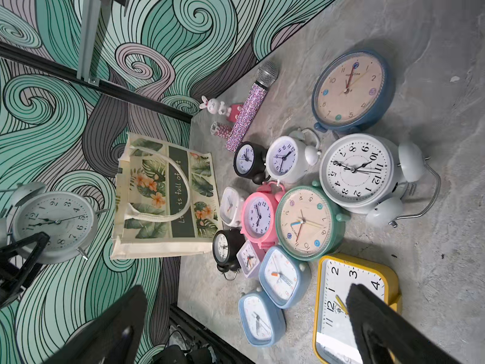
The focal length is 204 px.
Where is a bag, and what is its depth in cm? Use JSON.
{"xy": [167, 195], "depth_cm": 55.9}
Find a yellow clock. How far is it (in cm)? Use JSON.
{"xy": [337, 276], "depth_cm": 32.0}
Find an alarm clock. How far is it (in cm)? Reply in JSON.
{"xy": [54, 220], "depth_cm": 33.8}
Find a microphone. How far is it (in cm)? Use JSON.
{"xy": [249, 116], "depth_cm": 55.7}
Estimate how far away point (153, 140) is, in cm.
61.0
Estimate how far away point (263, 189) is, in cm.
48.6
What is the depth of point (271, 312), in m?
0.40
